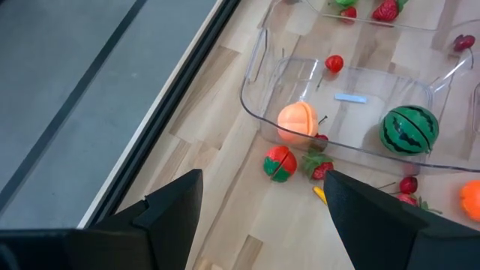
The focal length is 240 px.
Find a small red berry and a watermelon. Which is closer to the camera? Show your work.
Small red berry: at (334, 63), depth ~ 35.5 cm
Watermelon: at (408, 129), depth ~ 28.0 cm
Comparison: 28.0 < 35.5
Closer: watermelon
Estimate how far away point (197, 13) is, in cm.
153.5
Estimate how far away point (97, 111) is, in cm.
142.9
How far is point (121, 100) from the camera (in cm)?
142.6
